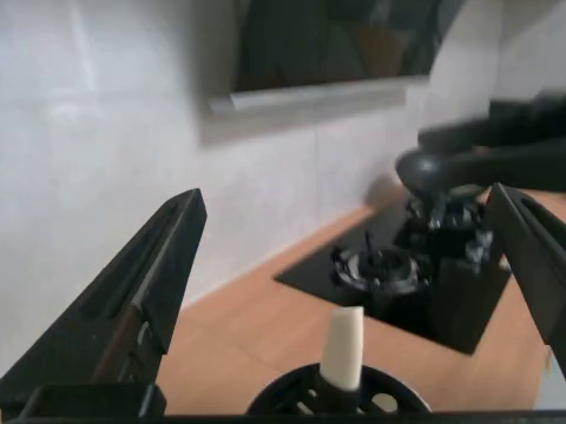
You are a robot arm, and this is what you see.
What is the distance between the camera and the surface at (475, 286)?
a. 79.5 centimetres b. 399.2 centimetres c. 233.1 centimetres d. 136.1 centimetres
a.
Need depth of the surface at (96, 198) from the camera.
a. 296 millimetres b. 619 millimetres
b.
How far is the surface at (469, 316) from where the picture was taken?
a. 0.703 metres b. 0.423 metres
a.
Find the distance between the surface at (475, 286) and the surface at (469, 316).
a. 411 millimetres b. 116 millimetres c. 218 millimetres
b.
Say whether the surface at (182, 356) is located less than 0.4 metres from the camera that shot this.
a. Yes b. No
b.
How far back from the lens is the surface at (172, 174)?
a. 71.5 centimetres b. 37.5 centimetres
a.
